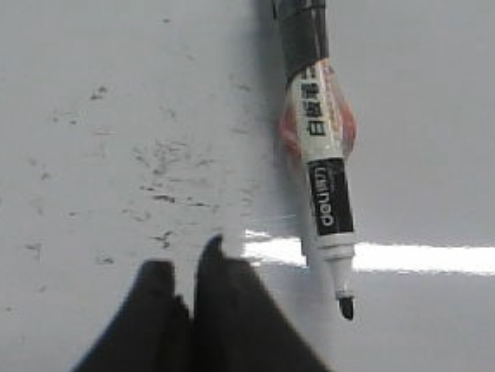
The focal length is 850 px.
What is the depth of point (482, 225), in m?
0.337
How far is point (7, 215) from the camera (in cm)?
33.3
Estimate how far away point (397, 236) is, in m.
0.336
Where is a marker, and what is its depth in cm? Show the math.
Pixel: (315, 123)
Edge pixels: (287, 147), (353, 132)
Span in pixels = √((353 − 287)² + (147 − 132)²) = 68 px
Physical span ≈ 2.6 cm
Depth = focal length × physical span / span in pixels = 850 × 2.6 / 68 = 32.5 cm
